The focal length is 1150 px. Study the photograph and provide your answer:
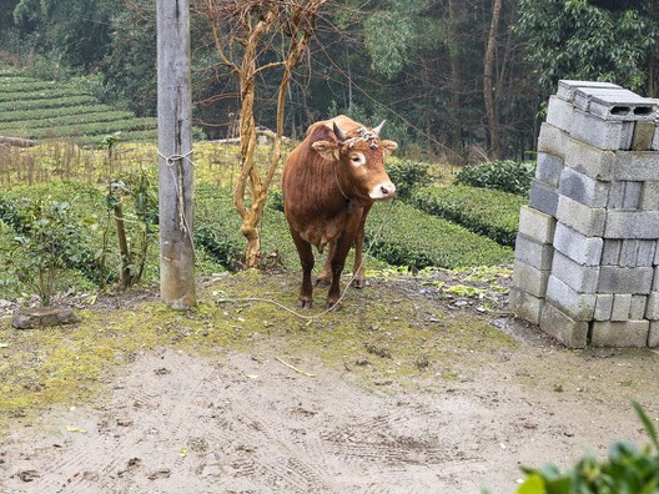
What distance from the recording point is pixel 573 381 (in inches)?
271

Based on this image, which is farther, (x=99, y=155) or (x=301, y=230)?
(x=99, y=155)

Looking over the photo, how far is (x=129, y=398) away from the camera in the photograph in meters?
6.31

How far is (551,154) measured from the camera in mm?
7373

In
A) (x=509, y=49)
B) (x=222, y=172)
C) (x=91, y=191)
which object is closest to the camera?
(x=91, y=191)

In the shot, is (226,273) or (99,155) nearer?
(226,273)

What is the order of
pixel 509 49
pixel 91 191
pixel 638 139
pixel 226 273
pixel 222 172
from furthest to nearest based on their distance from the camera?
pixel 509 49 > pixel 222 172 > pixel 91 191 > pixel 226 273 > pixel 638 139

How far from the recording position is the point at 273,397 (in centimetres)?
643

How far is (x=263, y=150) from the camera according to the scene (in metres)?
17.4

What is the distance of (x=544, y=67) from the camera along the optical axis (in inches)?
753

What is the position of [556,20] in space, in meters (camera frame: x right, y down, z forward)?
(3.61, -3.64, 18.69)

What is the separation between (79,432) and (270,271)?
9.34ft

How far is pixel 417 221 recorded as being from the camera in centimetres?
1204

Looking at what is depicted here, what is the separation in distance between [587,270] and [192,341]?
2403 mm

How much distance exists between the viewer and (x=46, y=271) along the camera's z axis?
7.59 metres

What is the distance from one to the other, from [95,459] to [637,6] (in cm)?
1519

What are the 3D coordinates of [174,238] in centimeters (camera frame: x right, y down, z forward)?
(-100, -5, 733)

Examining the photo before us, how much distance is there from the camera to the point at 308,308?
7633 mm

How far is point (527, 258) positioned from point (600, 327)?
0.67 metres

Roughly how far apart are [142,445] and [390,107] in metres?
18.4

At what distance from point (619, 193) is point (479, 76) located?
18.0 m

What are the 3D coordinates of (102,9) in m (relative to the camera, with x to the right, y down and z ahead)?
(-5.22, -5.48, 25.99)

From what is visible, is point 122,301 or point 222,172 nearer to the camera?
point 122,301
